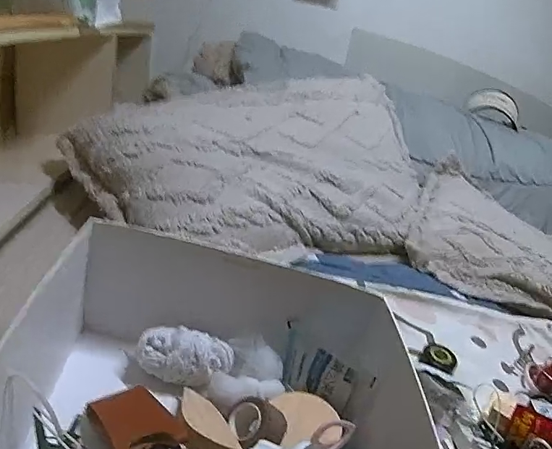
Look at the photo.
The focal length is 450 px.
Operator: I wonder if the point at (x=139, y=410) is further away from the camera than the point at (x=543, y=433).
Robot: nope
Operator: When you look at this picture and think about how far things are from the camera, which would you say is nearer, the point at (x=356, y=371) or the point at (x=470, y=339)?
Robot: the point at (x=356, y=371)
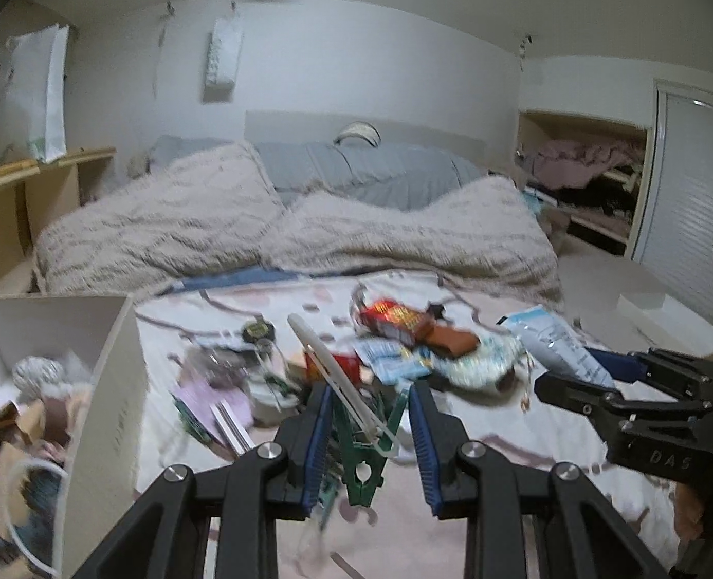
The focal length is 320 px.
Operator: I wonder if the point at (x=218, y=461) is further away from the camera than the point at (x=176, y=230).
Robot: nope
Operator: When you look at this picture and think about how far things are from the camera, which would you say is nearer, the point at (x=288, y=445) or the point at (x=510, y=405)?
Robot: the point at (x=288, y=445)
